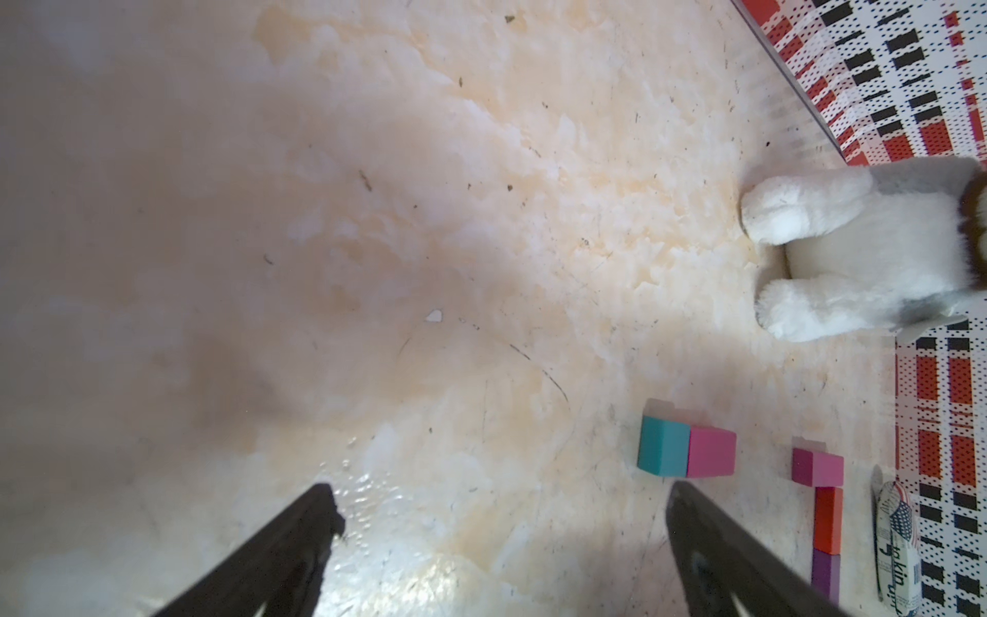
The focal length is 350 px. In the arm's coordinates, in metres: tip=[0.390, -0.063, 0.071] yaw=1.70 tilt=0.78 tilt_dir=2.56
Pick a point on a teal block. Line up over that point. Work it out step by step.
Teal block: at (661, 445)
Going straight down, the gripper lands at: (422, 447)
Gap right in the picture: about 0.142 m
Gap up in the picture: about -0.016 m
Picture right, in the arm's axes = (cos(yaw), sin(yaw)) = (cos(1.70), sin(1.70)) = (-0.129, 0.992)
Picture up, in the arm's axes = (-sin(yaw), cos(yaw)) = (-0.992, -0.129)
Move = gap right * picture right + gap up * picture up = 0.142 * (-0.129, 0.992) + (-0.016) * (-0.992, -0.129) = (-0.002, 0.143) m
Goal = tip + move = (0.390, -0.063) + (-0.002, 0.143) = (0.388, 0.080) m
Length of the move = sqrt((-0.002)^2 + 0.143^2) = 0.143 m
Lined up before the move (within 0.02 m)? 0.143 >= 0.02, so no
